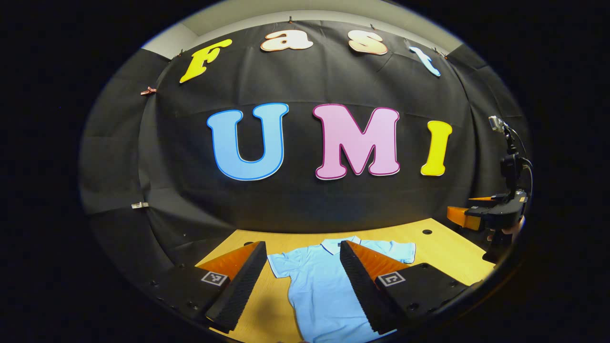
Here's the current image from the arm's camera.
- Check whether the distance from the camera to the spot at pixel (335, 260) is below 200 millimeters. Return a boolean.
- false
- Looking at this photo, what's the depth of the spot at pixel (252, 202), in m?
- Looks like 0.612 meters.
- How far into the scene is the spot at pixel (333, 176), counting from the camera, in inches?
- Looks like 22.3 inches.
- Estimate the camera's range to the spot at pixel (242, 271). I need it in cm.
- It's about 8.2 centimeters away.
